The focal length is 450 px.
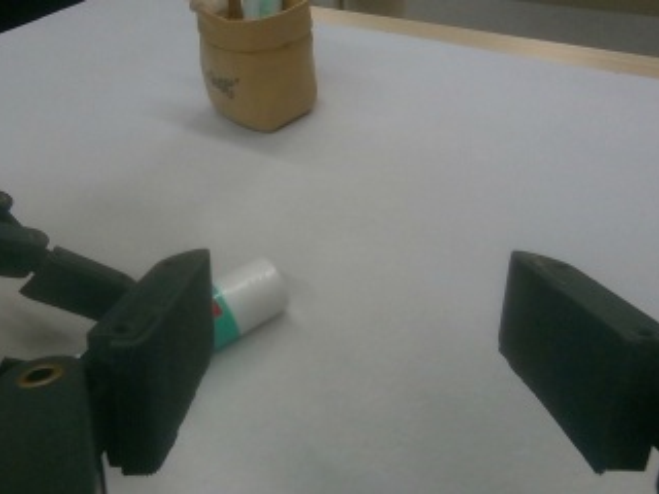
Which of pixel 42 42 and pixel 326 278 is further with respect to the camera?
pixel 42 42

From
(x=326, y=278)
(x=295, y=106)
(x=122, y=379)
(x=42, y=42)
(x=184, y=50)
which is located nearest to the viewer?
(x=122, y=379)

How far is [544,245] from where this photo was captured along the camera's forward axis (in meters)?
0.231

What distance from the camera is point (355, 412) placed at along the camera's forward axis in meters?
0.174

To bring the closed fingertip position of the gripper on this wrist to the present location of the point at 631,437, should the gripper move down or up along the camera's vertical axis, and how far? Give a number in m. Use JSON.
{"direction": "down", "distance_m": 0.021}

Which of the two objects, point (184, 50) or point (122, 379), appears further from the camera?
point (184, 50)

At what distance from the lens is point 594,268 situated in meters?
0.219

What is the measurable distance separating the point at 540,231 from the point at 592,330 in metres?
0.179

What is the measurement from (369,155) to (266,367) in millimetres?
161

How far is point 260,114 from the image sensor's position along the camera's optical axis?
302mm

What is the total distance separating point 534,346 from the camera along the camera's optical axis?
0.090 metres

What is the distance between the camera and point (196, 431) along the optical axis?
0.170 metres

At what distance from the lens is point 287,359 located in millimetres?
190

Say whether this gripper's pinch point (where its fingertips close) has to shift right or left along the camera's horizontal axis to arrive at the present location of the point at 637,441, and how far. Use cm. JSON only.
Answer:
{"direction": "right", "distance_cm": 4.3}

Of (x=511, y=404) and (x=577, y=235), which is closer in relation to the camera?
(x=511, y=404)

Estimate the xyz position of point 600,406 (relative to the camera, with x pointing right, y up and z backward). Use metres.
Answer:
(0.044, -0.026, -0.073)

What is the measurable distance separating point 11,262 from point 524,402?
20.0cm

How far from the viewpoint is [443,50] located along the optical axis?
1.317ft

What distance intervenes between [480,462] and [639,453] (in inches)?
3.87

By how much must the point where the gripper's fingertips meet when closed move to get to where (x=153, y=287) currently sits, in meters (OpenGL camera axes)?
(-0.037, 0.001, 0.034)

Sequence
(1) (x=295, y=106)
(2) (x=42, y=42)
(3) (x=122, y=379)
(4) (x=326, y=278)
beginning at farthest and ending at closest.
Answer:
(2) (x=42, y=42) → (1) (x=295, y=106) → (4) (x=326, y=278) → (3) (x=122, y=379)

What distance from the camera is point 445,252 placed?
0.230m

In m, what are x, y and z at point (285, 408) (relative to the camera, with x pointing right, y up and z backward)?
(-0.018, -0.064, -0.176)

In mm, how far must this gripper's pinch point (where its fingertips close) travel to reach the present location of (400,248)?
125

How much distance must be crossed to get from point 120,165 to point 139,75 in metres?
0.141

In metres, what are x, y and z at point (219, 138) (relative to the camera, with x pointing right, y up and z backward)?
(-0.078, 0.076, -0.312)

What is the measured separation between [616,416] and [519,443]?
0.107m
